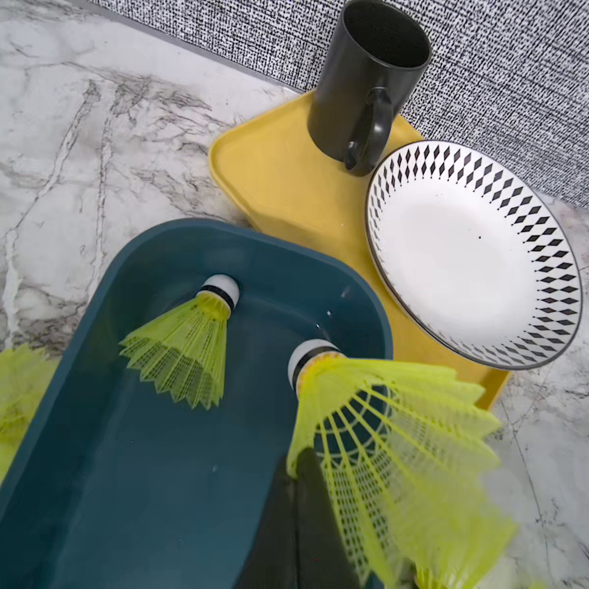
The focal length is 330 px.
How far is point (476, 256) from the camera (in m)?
0.322
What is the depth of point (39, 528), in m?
0.153
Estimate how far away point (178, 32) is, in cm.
37.7
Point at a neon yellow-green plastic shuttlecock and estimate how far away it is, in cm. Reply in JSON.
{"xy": [176, 348], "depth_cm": 18.2}
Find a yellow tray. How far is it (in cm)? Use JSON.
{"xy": [301, 201], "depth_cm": 30.5}
